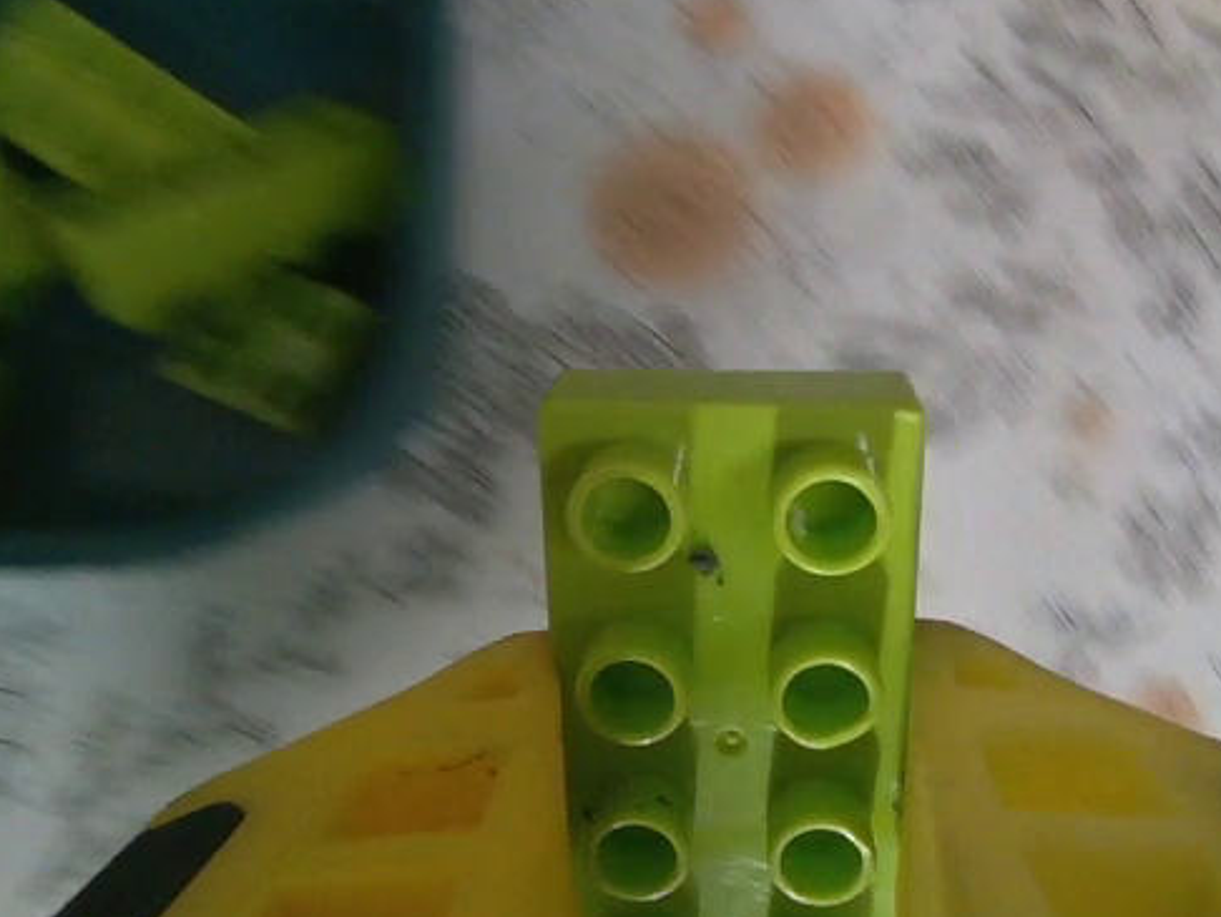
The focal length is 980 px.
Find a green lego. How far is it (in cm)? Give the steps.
Pixel: (732, 516)
Opposite edges: (556, 651), (910, 651)
Size in the image = 910 - 556 = 354 px
True size ~ 3.0 cm
Distance = focal length * true size / size in the image = 980 * 3.0 / 354 = 8.3 cm
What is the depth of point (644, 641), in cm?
8.0
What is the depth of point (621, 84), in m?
0.25
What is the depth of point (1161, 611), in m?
0.22
